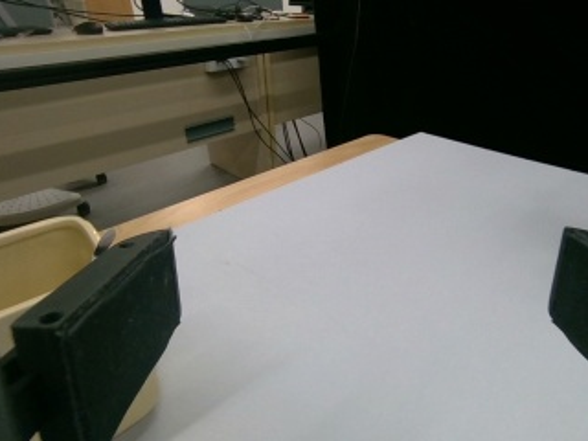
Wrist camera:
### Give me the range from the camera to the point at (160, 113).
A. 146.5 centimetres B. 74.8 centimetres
A

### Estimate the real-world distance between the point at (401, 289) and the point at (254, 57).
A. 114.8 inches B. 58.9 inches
B

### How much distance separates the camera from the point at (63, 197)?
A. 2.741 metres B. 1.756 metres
B

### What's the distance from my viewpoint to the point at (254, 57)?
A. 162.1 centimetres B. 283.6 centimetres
A

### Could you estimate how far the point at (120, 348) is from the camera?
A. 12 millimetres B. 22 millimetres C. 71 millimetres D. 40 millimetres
C

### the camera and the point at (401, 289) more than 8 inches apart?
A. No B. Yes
B

